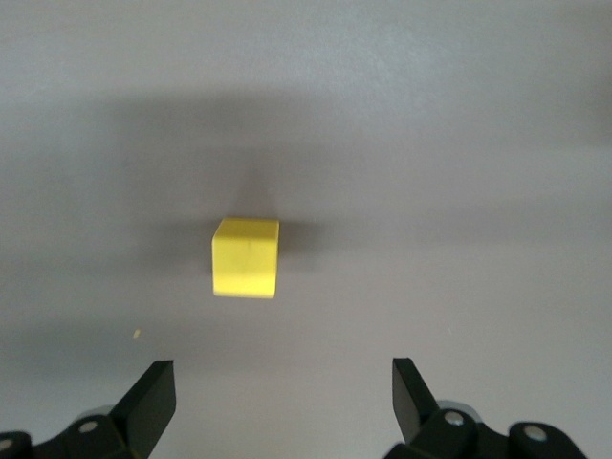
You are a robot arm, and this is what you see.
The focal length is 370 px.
Q: Of the surface at x=397, y=414 and the surface at x=535, y=402, is the latter farther from the camera? (yes/no)
A: yes
Q: distance from the surface at x=393, y=27 to the surface at x=211, y=426?
A: 430 millimeters
Q: Depth ordering question: the surface at x=255, y=334 in front of the surface at x=393, y=27 relative to the camera? (yes/no)
A: no
Q: What's the z-distance of the surface at x=549, y=272 from the camera?
A: 352 millimeters
Q: Quick one: depth of the surface at x=211, y=426?
A: 410 millimeters
Q: depth from camera for the surface at x=403, y=405
A: 133 millimeters
